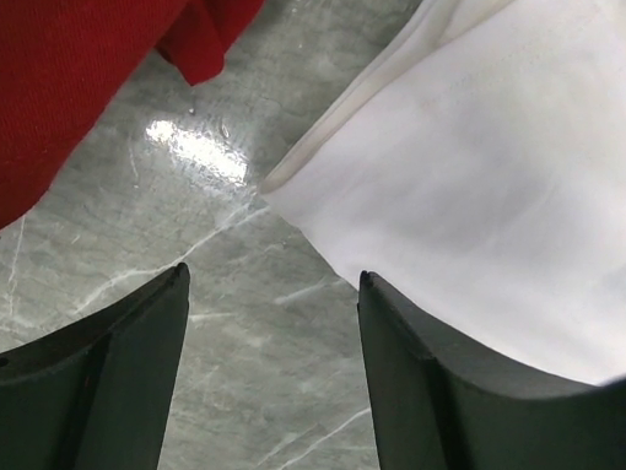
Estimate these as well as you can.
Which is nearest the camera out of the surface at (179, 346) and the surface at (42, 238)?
surface at (179, 346)
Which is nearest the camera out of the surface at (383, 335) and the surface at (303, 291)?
surface at (383, 335)
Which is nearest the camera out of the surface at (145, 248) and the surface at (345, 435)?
surface at (145, 248)
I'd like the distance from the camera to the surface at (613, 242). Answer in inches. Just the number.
8.0
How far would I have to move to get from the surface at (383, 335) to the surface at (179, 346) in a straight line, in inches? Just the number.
2.5
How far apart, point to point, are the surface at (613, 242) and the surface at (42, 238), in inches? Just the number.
9.9
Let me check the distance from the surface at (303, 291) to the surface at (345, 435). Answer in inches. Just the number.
3.6
